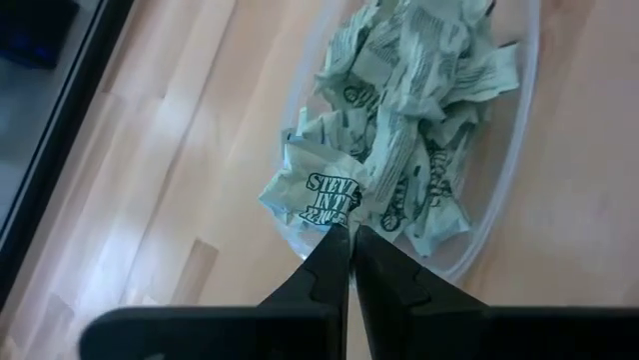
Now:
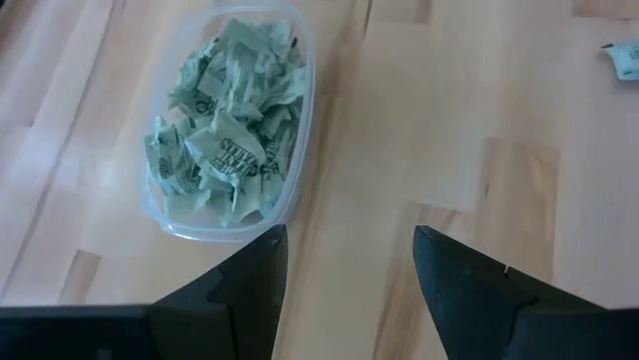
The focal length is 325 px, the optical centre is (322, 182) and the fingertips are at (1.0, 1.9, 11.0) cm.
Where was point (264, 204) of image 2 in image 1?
[427, 239]
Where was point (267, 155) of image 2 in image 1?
[434, 170]
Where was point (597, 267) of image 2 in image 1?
out of view
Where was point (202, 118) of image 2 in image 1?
[352, 111]
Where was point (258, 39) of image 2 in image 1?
[444, 2]
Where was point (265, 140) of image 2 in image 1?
[432, 148]
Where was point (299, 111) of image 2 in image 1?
[491, 111]
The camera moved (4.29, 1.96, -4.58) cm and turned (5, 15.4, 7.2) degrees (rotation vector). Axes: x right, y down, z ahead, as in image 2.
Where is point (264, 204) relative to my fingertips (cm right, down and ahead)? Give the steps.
Match in image 1: (427, 239)
Lens distortion: small
With the camera's turn undone = (427, 239) rotated by (-5, -15.4, -7.2) degrees = (345, 257)
Shift in x = 345 - 264 = 81 px
Pixels from centre = 345 - 322 = 23 px
Depth = (focal length * move right - pixels from centre * move ahead) / shift = (325 * 4.29 - 23 * (-4.58)) / 81 = (1394.25 - (-105.34)) / 81 = 1499.59 / 81 = 18.5 cm
Right of the camera = (x - centre x) * depth / focal length = (264 - 322) * 18.5 / 325 = -3.3 cm
Down from the camera = (y - centre y) * depth / focal length = (204 - 182) * 18.5 / 325 = 1.3 cm
From the fingertips = (right, down, depth) - fingertips = (-3.3, 1.3, 18.5) - (1.0, 1.9, 11.0) = (-4.3, -0.6, 7.5) cm
Between the fingers? no
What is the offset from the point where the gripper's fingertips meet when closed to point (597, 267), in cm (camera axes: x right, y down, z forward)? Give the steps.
Match in image 1: out of view, so can't triangulate
Depth ≈ 17.2 cm
Right of the camera ≈ 14.8 cm
Down from the camera ≈ 4.5 cm
From the fingertips = (right, down, depth) - fingertips = (14.8, 4.5, 17.2) - (1.0, 1.9, 11.0) = (13.8, 2.6, 6.2) cm
Between the fingers? no
